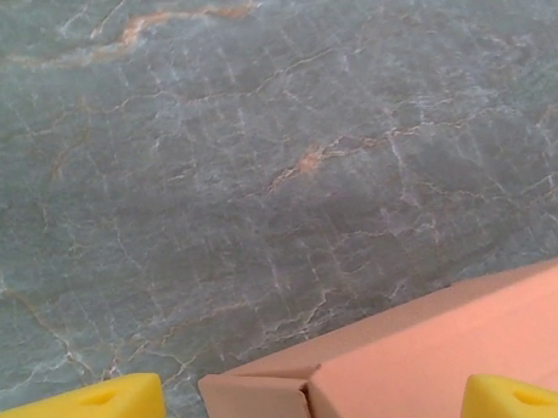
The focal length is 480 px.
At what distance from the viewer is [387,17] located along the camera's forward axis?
1.087 ft

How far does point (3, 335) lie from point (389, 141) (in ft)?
0.731

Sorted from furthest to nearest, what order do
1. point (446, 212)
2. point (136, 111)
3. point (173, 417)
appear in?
point (446, 212)
point (136, 111)
point (173, 417)

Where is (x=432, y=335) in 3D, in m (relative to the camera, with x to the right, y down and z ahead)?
(0.042, 0.035, 0.128)

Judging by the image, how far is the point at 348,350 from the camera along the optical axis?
0.126 meters

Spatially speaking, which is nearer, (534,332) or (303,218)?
(534,332)

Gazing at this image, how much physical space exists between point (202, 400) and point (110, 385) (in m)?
0.128

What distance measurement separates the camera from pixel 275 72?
0.278 meters

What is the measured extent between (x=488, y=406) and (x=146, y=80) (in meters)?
0.219

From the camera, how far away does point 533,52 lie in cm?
38.8

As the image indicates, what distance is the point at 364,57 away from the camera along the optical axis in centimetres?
31.0

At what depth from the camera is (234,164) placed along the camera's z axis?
0.811ft

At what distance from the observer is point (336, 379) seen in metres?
0.114

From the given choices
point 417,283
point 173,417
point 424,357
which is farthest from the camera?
point 417,283

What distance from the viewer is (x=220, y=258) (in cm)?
22.7

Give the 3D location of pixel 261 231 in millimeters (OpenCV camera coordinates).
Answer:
(-8, 11, 240)

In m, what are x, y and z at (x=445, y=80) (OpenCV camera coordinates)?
(0.118, -0.091, 0.333)

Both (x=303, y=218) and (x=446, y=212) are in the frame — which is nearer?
(x=303, y=218)

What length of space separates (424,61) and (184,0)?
166mm

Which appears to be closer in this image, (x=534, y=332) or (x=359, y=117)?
(x=534, y=332)

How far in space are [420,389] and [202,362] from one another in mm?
117

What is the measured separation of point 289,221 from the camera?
0.813 ft

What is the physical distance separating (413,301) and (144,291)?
0.437ft
